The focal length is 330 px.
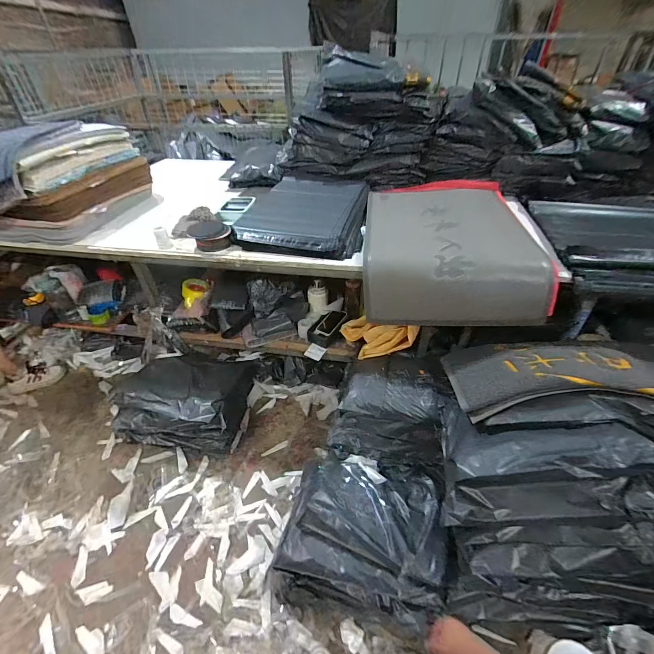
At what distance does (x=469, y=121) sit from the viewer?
4.438 feet

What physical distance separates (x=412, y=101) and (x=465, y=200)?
459 millimetres

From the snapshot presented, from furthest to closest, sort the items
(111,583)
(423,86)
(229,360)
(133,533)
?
1. (229,360)
2. (423,86)
3. (133,533)
4. (111,583)

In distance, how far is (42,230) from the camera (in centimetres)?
132.3

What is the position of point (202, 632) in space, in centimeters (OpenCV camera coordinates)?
(-37.3, 91.7, 99.5)

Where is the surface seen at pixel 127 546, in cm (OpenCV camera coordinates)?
(-70.0, 76.7, 116.1)

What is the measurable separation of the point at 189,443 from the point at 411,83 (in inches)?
68.08

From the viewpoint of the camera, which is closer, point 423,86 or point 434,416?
point 434,416

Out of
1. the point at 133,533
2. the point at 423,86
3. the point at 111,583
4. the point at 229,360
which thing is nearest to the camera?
the point at 111,583

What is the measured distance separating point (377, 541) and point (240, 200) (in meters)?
1.354

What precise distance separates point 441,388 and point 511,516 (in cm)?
42.3

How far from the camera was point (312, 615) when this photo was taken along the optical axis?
103.5cm

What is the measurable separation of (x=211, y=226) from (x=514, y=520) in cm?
130.2

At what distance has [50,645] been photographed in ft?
3.196

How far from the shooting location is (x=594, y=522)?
2.533 feet

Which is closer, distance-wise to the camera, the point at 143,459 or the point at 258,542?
the point at 258,542

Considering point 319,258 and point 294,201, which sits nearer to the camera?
point 319,258

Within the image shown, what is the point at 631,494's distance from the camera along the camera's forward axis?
0.734 m

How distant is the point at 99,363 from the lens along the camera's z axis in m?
1.770

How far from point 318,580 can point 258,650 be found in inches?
9.73

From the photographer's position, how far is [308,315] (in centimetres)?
147.0

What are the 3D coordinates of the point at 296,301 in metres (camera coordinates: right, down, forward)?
(-0.132, -0.108, 1.421)

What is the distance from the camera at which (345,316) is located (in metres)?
1.478
